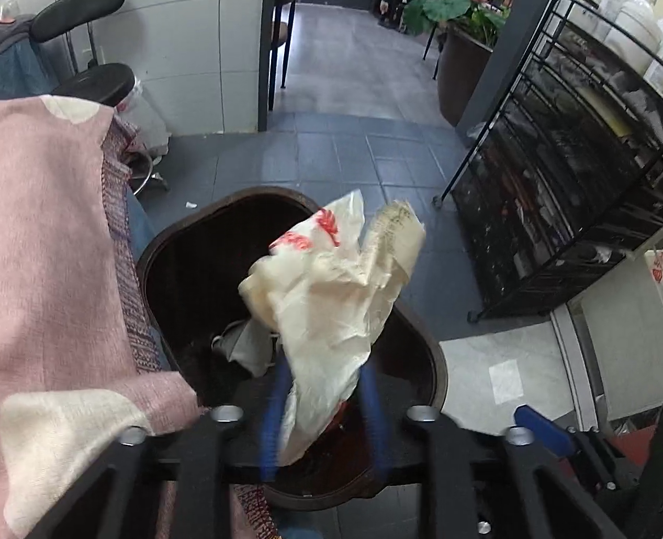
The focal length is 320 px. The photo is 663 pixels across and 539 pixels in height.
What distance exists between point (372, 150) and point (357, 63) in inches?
50.80

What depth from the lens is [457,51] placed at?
1.330 metres

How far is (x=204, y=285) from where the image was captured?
1.298 feet

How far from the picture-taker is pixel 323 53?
2042 mm

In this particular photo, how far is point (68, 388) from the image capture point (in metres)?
0.084

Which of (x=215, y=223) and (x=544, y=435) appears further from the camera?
(x=215, y=223)

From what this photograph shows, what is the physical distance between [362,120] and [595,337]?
4.298ft

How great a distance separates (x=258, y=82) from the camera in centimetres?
98.2

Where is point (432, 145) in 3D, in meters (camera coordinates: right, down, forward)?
(0.458, -0.559, 1.330)

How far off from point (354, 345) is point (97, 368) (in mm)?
108

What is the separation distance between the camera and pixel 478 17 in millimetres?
1318

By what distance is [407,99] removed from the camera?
5.927 ft

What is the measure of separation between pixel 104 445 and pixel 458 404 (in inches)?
34.28

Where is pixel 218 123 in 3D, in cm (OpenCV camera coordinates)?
(-43.6, -57.0, 110.8)

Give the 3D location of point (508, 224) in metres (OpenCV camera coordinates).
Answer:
(0.485, -0.123, 0.781)

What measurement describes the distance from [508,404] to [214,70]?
1.426 meters

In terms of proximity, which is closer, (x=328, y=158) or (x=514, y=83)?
(x=514, y=83)

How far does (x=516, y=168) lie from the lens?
0.736m

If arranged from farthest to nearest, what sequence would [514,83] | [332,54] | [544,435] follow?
1. [332,54]
2. [514,83]
3. [544,435]

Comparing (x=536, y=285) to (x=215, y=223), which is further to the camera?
(x=536, y=285)

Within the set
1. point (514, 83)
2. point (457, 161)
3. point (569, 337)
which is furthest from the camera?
point (457, 161)

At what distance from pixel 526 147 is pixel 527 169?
0.206ft

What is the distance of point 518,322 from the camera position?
92.5 centimetres
